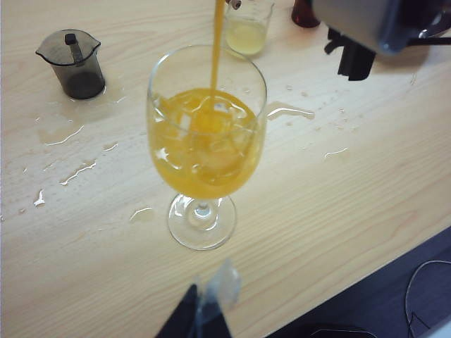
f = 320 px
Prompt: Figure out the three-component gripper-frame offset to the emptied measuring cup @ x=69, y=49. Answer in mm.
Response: left by 189 mm, up by 19 mm and forward by 342 mm

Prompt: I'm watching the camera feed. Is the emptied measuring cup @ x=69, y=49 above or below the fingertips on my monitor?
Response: above

